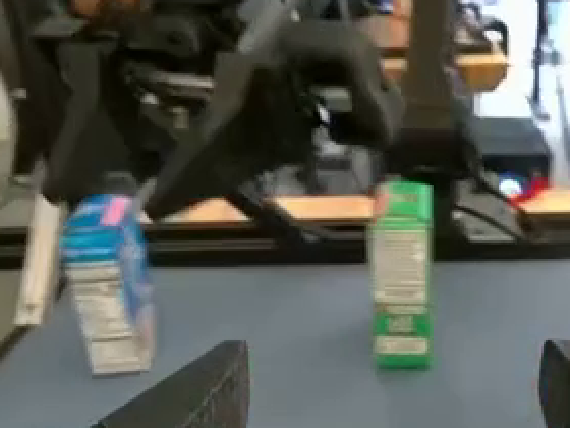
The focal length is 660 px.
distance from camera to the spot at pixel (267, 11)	313 millimeters
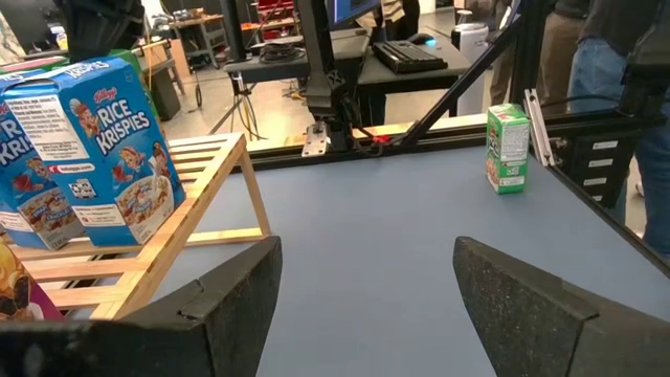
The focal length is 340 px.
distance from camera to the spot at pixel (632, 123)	655 millimeters
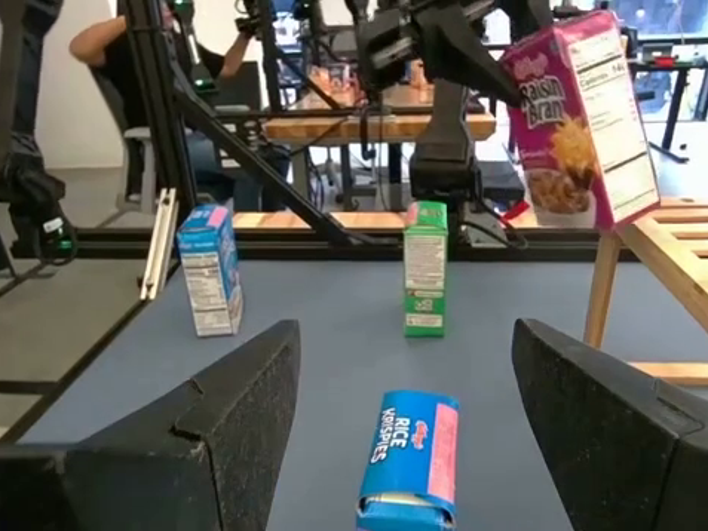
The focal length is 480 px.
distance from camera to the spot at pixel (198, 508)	56 millimeters
